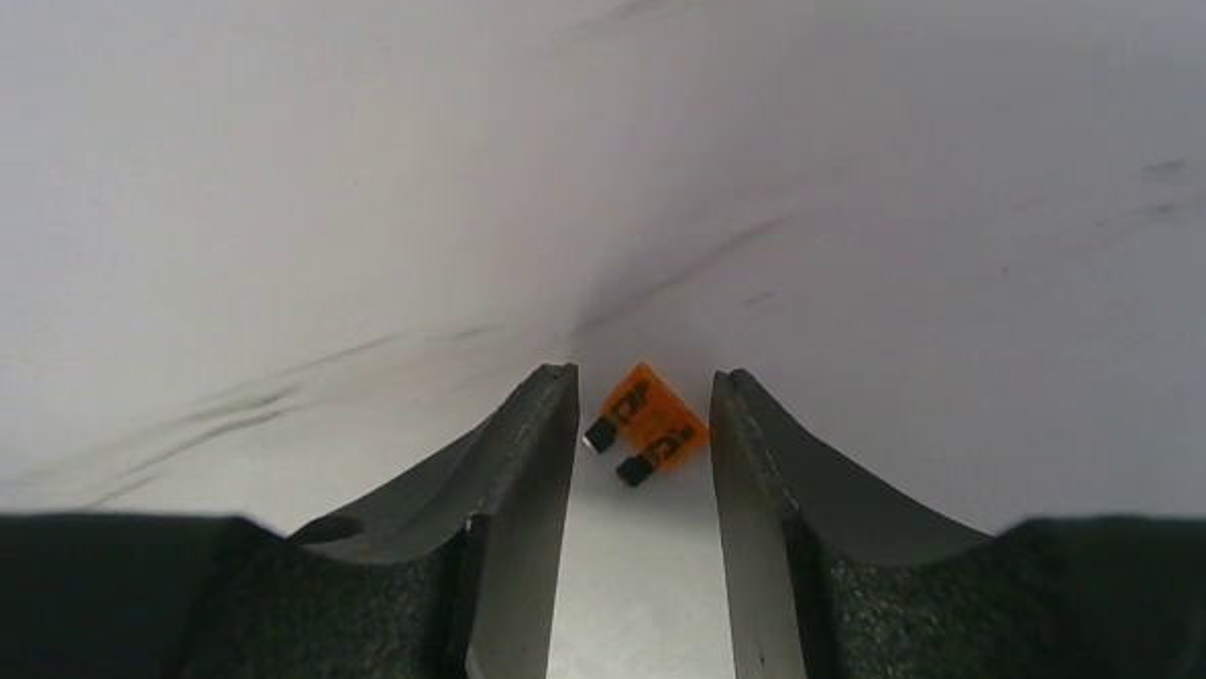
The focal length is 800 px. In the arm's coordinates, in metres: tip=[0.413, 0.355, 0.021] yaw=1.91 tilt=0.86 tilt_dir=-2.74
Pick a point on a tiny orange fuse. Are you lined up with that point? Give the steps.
Tiny orange fuse: at (644, 410)
Where the gripper would land if lowered vertically: (628, 384)
Offset right in the picture ~ 0.003 m
Offset up in the picture ~ -0.005 m
Picture right, in the arm's axes = (cos(yaw), sin(yaw)) = (cos(1.91), sin(1.91)) = (-0.333, 0.943)
Picture up, in the arm's axes = (-sin(yaw), cos(yaw)) = (-0.943, -0.333)
Move = offset right * picture right + offset up * picture up = 0.003 * (-0.333, 0.943) + (-0.005) * (-0.943, -0.333) = (0.004, 0.004) m
Target = tip + move = (0.413, 0.355) + (0.004, 0.004) = (0.417, 0.359) m
Length of the move = sqrt(0.004**2 + 0.004**2) = 0.006 m
Lined up (within 0.02 m)? 0.006 < 0.02, so yes
